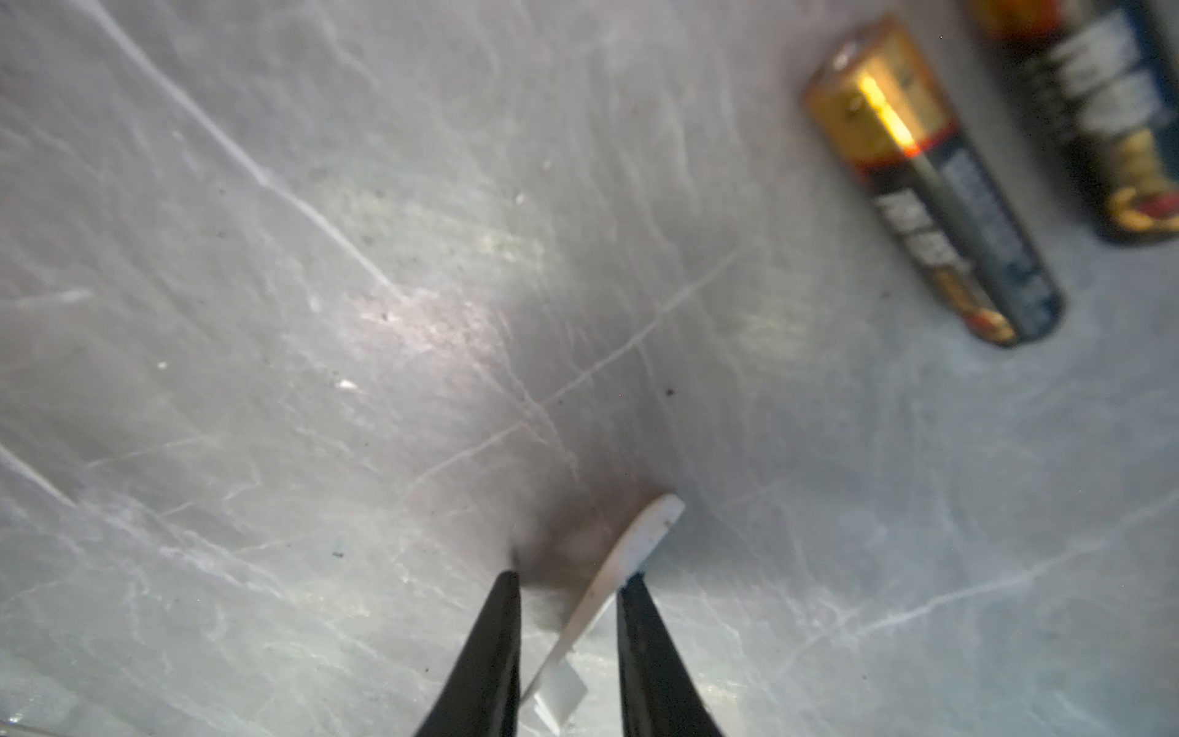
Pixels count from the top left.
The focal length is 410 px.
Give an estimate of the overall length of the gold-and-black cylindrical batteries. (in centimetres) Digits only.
4.4

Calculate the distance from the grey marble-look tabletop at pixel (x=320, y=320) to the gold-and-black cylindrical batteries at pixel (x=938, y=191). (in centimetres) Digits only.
9.1

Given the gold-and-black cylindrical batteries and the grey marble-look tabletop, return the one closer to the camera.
gold-and-black cylindrical batteries

